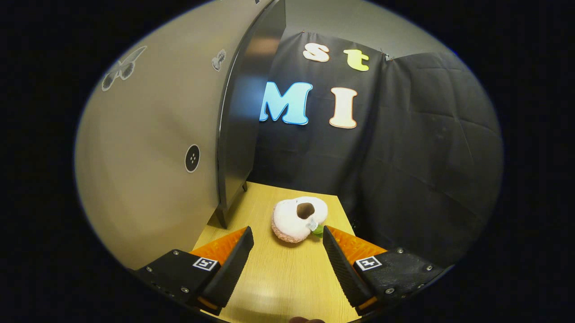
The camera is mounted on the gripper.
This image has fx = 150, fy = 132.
The point at <299, 84> has a depth from the camera of 72.8 cm.
The point at <286, 239> has a depth from the camera of 34.6 cm.
The point at <335, 143> has a depth from the camera of 78.9 cm.
The point at <300, 99> has a depth from the camera of 74.4 cm.
The point at <387, 206> has a depth from the camera of 62.0 cm.
The point at <365, 203> has a depth from the camera of 76.3 cm.
The point at <295, 86> appears at a camera distance of 73.0 cm.
Between the point at <335, 143> and the point at <299, 84>, the distance is 45.2 cm.
